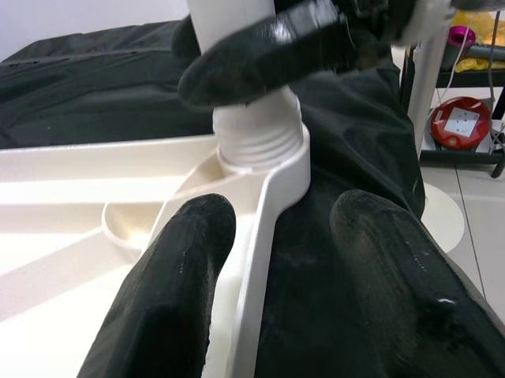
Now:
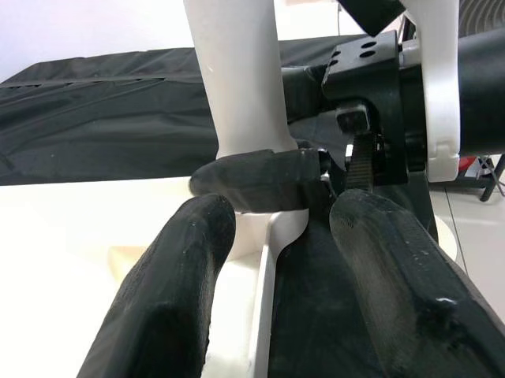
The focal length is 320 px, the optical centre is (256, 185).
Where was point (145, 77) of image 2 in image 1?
[140, 50]
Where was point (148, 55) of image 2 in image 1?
[144, 29]
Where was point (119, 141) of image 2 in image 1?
[112, 111]
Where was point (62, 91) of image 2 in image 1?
[59, 66]
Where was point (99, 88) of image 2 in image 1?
[95, 62]
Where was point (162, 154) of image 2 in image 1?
[153, 122]
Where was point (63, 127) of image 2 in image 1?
[59, 100]
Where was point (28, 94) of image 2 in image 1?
[27, 71]
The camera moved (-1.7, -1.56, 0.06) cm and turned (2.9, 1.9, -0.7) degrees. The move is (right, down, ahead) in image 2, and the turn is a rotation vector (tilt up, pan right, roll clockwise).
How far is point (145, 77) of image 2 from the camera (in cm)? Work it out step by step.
Same point in image 1: (140, 50)
Lens distortion: small
With the camera's turn undone = (140, 50) rotated by (-2.9, -1.9, 0.7) degrees = (132, 66)
Shift in x = 132 − 145 = -13 px
Pixels from centre = 132 − 256 = -124 px
Depth = (focal length × move right − pixels from centre × move ahead) / shift = (320 × (-1.7) − (-124) × 0.06) / (-13) = (-544 − (-7.44)) / (-13) = -536.56 / (-13) = 41.3 cm
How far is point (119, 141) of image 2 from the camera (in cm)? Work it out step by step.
Same point in image 1: (112, 111)
Lens distortion: small
With the camera's turn undone = (112, 111) rotated by (-2.9, -1.9, 0.7) degrees = (101, 125)
Shift in x = 101 − 119 = -18 px
Pixels from centre = 101 − 256 = -155 px
Depth = (focal length × move right − pixels from centre × move ahead) / shift = (320 × (-1.7) − (-155) × 0.06) / (-18) = (-544 − (-9.3)) / (-18) = -534.7 / (-18) = 29.7 cm
